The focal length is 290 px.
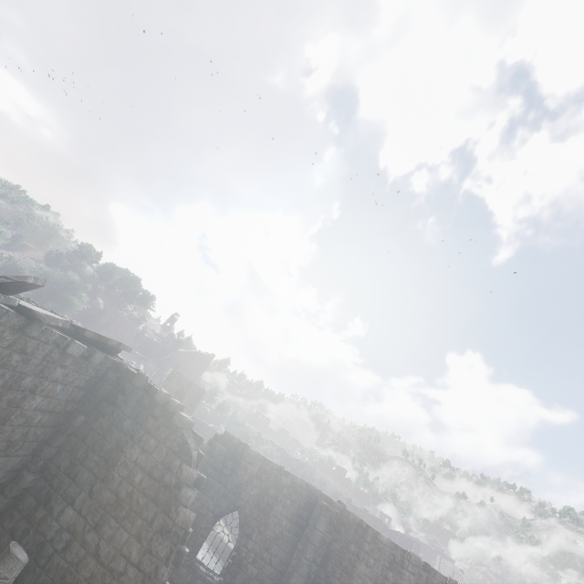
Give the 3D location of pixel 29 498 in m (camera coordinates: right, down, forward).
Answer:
(-7.54, 5.94, 8.39)

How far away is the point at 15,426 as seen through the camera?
7.68m

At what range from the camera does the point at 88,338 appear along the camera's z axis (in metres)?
9.34

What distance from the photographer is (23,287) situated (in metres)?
6.39

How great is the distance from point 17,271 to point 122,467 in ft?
213

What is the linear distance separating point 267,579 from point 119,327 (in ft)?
240

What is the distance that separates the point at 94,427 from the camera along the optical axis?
9.41 meters

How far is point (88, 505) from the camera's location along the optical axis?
8.34 meters

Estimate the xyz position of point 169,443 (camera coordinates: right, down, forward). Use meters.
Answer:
(-3.86, 4.75, 9.19)

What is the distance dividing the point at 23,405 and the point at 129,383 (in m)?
2.88

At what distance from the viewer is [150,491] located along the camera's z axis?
855 cm

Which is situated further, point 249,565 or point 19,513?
point 249,565

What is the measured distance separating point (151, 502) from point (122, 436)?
7.07 feet

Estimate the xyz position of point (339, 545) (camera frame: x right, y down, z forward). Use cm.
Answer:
(254, 1345, 1551)

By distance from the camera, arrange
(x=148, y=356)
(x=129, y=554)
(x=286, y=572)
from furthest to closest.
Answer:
(x=148, y=356)
(x=286, y=572)
(x=129, y=554)

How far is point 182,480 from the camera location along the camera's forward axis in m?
8.64

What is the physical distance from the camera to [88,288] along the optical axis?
60938 mm

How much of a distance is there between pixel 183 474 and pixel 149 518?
133cm

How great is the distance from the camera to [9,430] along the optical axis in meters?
7.59

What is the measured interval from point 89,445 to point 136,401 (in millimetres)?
1719

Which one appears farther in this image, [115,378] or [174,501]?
[115,378]

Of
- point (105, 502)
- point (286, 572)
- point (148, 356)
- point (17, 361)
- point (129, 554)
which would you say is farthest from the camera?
point (148, 356)

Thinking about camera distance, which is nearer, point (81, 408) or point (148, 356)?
point (81, 408)
